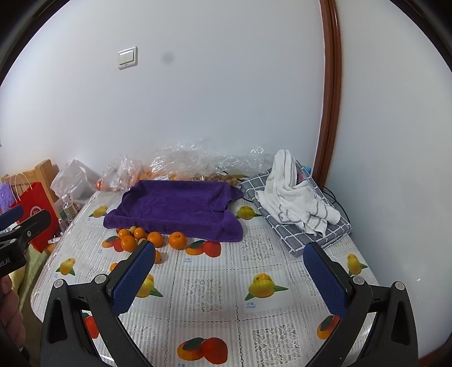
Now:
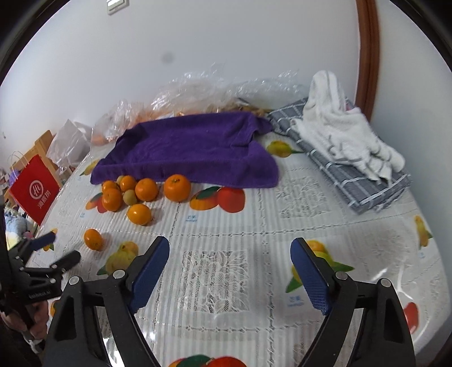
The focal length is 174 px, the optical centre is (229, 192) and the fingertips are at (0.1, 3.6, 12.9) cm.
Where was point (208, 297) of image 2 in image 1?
[201, 303]
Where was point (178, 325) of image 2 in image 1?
[184, 320]
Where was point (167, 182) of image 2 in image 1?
[171, 236]
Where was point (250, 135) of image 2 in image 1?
[225, 205]
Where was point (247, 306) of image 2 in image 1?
[223, 307]
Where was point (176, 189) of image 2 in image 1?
[177, 241]
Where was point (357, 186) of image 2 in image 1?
[295, 239]
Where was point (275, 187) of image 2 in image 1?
[240, 241]
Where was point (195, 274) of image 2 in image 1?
[192, 291]
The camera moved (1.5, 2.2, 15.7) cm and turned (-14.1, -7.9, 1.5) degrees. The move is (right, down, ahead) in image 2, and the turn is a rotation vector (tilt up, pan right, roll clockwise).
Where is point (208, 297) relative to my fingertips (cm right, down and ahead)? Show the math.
Same point in image 1: (201, 303)
Lens distortion: too large to triangulate
Depth by eye ≈ 15.9 cm
Right of the camera ≈ -2.2 cm
Down from the camera ≈ 11.2 cm
From the fingertips = (right, down, depth) - fingertips = (-2.2, 11.2, 15.9) - (0.1, 3.6, 12.9) = (-2.3, 7.6, 3.0) cm
Between the fingers? no
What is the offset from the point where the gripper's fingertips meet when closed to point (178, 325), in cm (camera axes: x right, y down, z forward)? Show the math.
Same point in image 1: (184, 320)
Lens distortion: too large to triangulate
Depth by eye ≈ 13.8 cm
Right of the camera ≈ -5.4 cm
Down from the camera ≈ 14.0 cm
From the fingertips = (right, down, depth) - fingertips = (-5.4, 14.0, 13.8) - (0.1, 3.6, 12.9) = (-5.5, 10.4, 0.9) cm
Between the fingers? no
